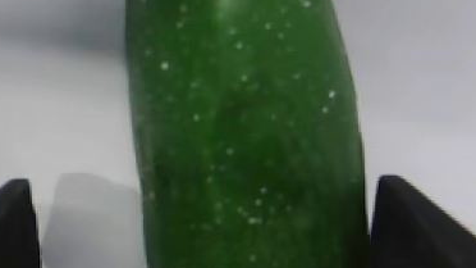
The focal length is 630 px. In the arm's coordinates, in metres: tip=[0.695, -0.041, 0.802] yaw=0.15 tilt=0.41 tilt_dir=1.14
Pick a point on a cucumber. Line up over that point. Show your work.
Cucumber: at (238, 99)
Where the gripper would land: (202, 219)
Error right in the picture: about 0.001 m
Error up in the picture: about 0.025 m
Picture right, in the arm's axes = (cos(yaw), sin(yaw)) = (cos(0.15), sin(0.15)) = (0.989, 0.149)
Picture up, in the arm's axes = (-sin(yaw), cos(yaw)) = (-0.149, 0.989)
Move = error right * picture right + error up * picture up = 0.001 * (0.989, 0.149) + 0.025 * (-0.149, 0.989) = (-0.003, 0.025) m
Target = tip + move = (0.695, -0.041) + (-0.003, 0.025) = (0.692, -0.016) m
Length of the move = sqrt((-0.003)^2 + 0.025^2) = 0.025 m
Lined up to begin with (within 0.02 m)? 0.025 >= 0.02, so no
